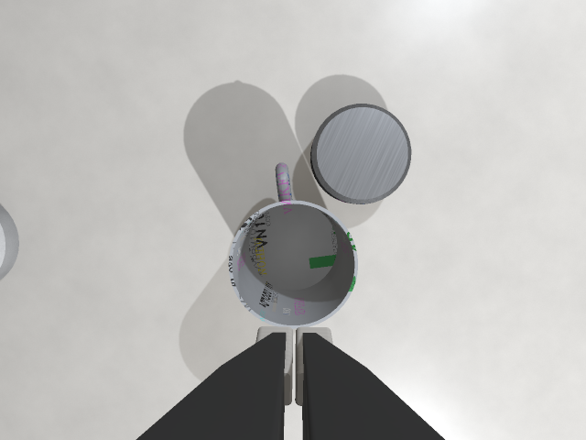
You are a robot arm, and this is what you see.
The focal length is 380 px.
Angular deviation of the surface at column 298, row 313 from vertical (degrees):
0
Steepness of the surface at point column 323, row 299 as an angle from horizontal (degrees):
90
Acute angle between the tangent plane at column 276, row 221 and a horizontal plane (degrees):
0
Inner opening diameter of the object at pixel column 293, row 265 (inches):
3.3
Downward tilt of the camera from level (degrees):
86
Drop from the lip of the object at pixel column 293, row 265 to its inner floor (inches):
3.8
